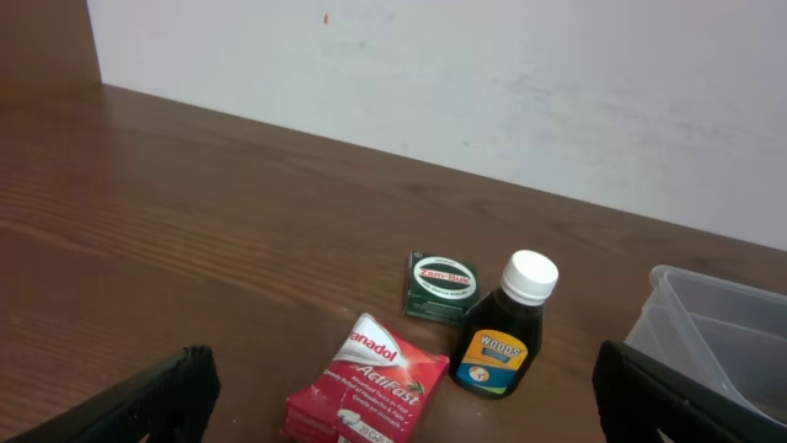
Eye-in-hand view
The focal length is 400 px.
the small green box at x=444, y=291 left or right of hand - Right.
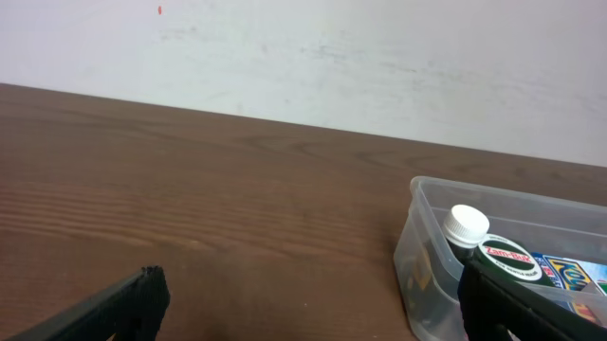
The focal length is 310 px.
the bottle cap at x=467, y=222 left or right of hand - Right.
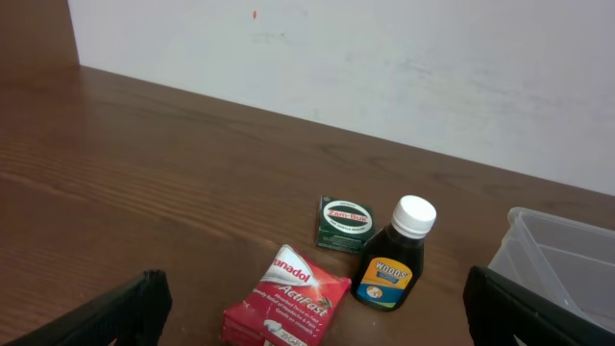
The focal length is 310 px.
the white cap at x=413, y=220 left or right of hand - Right.
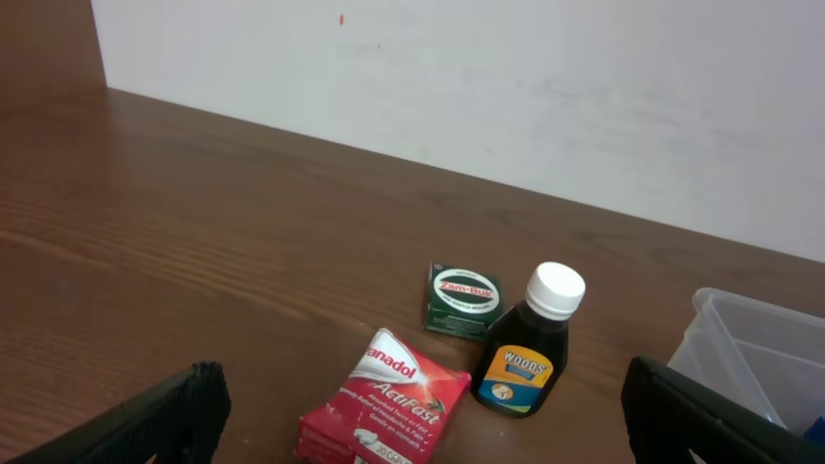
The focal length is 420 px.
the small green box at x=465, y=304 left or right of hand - Right.
